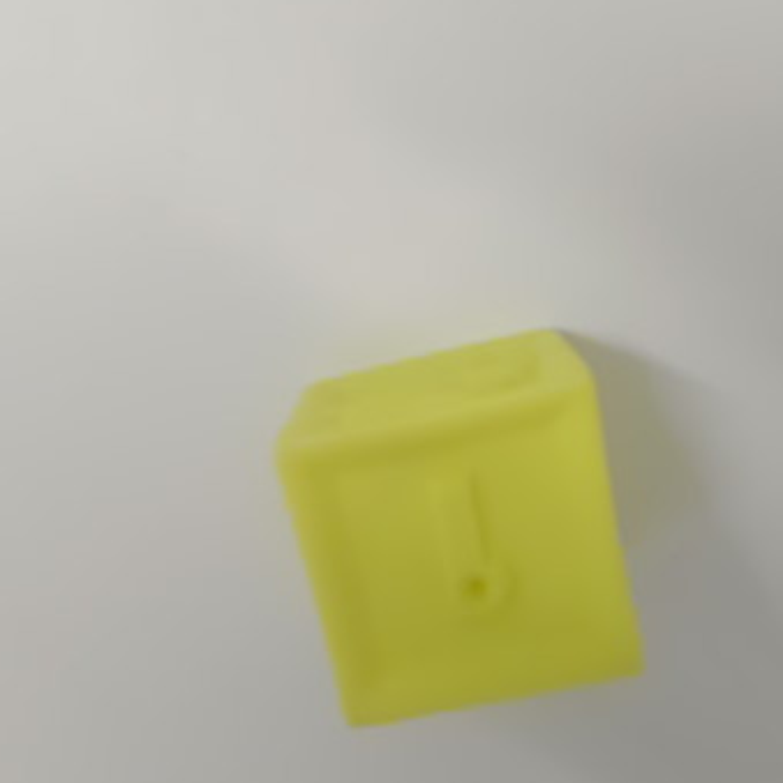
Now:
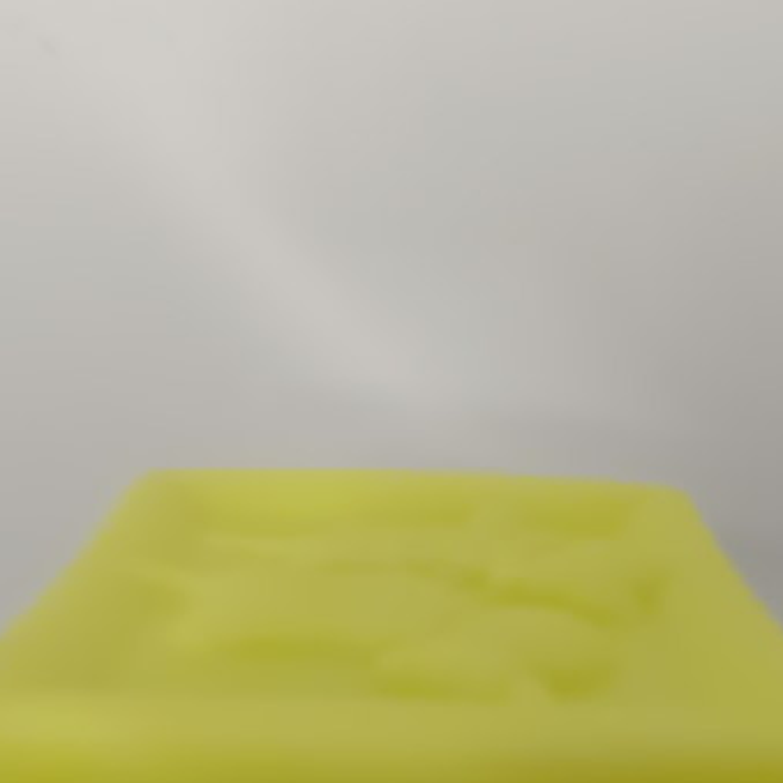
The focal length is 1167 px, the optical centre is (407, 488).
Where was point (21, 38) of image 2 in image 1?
[139, 203]
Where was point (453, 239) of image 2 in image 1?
[435, 251]
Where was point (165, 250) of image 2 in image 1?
[257, 309]
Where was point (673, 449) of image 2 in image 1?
[615, 347]
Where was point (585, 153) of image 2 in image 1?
[503, 175]
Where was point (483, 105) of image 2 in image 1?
[431, 163]
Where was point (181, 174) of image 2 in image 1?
[255, 259]
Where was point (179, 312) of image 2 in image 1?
[275, 346]
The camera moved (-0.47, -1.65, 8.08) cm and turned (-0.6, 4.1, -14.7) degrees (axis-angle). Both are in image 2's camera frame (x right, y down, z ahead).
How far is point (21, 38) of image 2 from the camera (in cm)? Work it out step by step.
Same point in image 1: (139, 203)
Lens distortion: small
With the camera's turn undone = (139, 203) rotated by (0.6, -4.1, 14.7) degrees = (135, 115)
Shift in x = 135 − 21 = 114 px
Pixels from centre = 135 − 407 = -272 px
Depth = (focal length × move right − pixels from centre × move ahead) / shift = (1167 × (-0.47) − (-272) × 8.08) / 114 = (-548.49 − (-2197.76)) / 114 = 1649.27 / 114 = 14.5 cm
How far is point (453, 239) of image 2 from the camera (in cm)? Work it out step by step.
Same point in image 1: (435, 251)
Lens distortion: small
With the camera's turn undone = (435, 251) rotated by (0.6, -4.1, 14.7) degrees = (413, 243)
Shift in x = 413 − 453 = -40 px
Pixels from centre = 413 − 407 = 6 px
Depth = (focal length × move right − pixels from centre × move ahead) / shift = (1167 × (-0.47) − 6 × 8.08) / (-40) = (-548.49 − 48.48) / (-40) = -596.97 / (-40) = 14.9 cm
